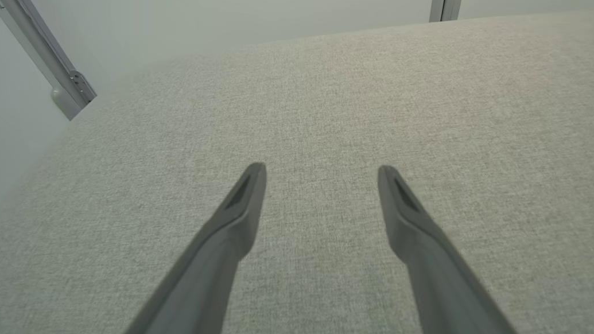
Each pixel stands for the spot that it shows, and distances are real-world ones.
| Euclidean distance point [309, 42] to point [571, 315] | 34.9 centimetres |
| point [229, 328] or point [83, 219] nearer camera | point [229, 328] |
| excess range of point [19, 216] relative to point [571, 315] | 10.4 centimetres |
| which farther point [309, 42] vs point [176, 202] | point [309, 42] |
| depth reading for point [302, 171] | 19.2 centimetres |
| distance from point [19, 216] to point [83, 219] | 6.9 centimetres |
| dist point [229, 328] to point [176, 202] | 9.1 centimetres |
